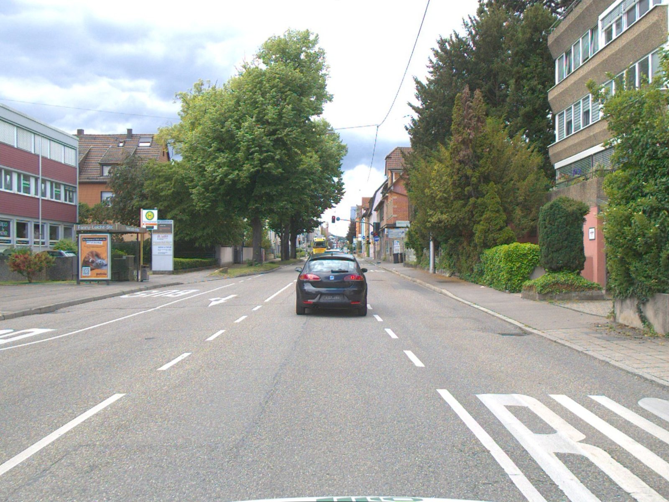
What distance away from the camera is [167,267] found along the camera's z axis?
135 ft

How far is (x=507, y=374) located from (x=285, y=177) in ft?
139

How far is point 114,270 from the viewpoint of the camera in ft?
108

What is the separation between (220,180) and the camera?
1856 inches

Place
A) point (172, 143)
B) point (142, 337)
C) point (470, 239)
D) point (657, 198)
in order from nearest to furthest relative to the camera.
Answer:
1. point (657, 198)
2. point (142, 337)
3. point (470, 239)
4. point (172, 143)

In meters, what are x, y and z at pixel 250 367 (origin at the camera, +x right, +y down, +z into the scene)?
(-1.08, 1.43, 8.66)

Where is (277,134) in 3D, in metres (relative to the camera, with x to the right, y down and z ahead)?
(-4.29, -8.36, 50.71)

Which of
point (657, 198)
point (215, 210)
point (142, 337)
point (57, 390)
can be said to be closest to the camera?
point (57, 390)

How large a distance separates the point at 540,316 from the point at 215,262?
4283 centimetres

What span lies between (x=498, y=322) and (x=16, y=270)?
2433cm

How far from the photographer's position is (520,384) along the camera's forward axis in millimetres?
7831

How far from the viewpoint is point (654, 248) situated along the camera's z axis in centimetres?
1191

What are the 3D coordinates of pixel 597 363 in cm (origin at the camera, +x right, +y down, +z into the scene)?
(373, 152, 960)

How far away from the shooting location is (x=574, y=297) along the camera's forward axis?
19521 mm

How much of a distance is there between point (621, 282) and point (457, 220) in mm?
14833

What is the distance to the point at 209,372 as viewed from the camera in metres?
8.40

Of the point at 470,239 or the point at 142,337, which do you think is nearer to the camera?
the point at 142,337

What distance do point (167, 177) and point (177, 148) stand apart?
6.95m

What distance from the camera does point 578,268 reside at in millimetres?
19905

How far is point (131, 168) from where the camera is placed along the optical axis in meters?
57.1

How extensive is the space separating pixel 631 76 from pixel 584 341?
487 cm

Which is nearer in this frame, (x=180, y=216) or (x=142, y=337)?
(x=142, y=337)

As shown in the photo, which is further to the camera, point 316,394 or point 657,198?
point 657,198
